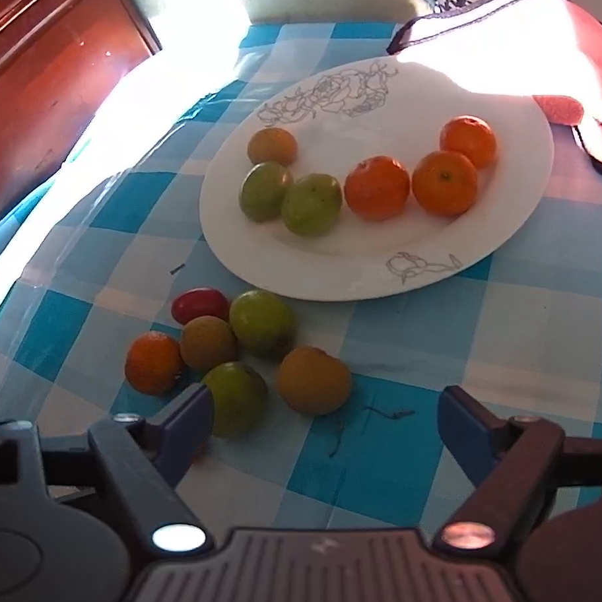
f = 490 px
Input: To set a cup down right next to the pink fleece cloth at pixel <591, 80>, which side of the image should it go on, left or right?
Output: right
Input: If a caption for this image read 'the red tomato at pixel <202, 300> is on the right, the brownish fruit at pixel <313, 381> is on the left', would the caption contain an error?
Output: yes
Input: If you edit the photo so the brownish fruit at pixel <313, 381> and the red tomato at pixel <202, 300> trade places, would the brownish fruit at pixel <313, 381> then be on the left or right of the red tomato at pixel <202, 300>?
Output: left
